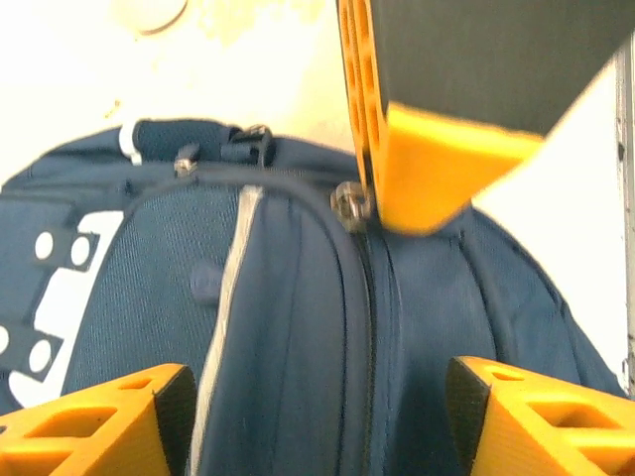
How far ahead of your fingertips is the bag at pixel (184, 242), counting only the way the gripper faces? 67mm from the fingertips.
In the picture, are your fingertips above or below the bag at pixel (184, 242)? The fingertips appear below the bag at pixel (184, 242) in the picture.
